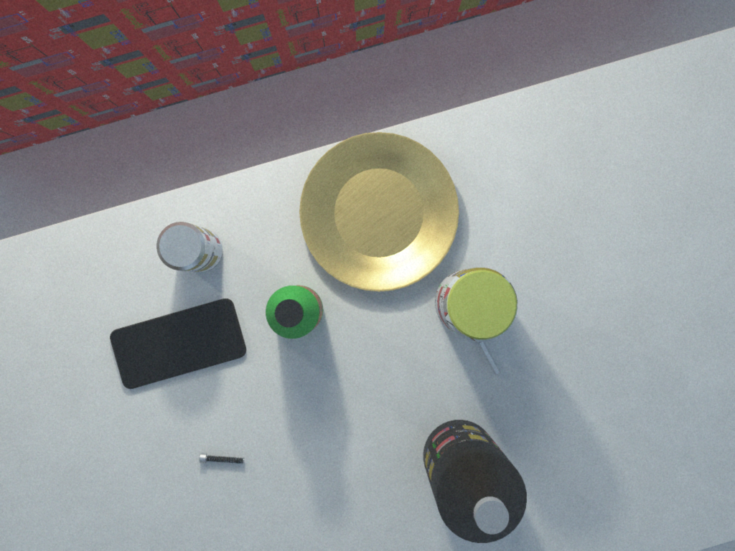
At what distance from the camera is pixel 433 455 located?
106.7 cm

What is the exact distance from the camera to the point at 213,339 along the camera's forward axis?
1172mm

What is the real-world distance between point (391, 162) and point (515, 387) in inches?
12.26

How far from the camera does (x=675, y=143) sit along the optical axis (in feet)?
3.880

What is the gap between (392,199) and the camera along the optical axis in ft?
3.865

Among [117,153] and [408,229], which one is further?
[117,153]

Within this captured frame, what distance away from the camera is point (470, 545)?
46.39 inches

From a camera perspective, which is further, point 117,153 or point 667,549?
point 117,153

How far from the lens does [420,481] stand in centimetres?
117.9

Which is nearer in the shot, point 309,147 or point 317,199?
point 317,199

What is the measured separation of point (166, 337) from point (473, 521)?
0.463 meters

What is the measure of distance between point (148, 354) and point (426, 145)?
422mm

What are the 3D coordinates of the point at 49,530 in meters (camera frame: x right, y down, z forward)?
(-0.386, 0.309, 1.178)

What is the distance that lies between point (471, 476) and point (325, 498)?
1.018 ft

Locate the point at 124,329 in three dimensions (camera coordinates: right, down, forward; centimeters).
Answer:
(-29.3, 6.5, 117.2)

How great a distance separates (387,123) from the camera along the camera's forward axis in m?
1.996

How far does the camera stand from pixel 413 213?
1.178 m
